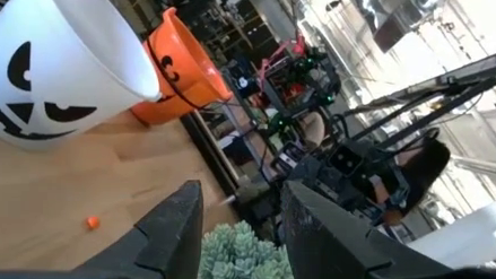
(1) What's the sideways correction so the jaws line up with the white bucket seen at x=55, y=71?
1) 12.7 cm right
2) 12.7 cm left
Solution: 2)
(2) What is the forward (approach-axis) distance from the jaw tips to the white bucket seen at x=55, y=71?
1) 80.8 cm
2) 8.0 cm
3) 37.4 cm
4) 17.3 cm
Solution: 4)
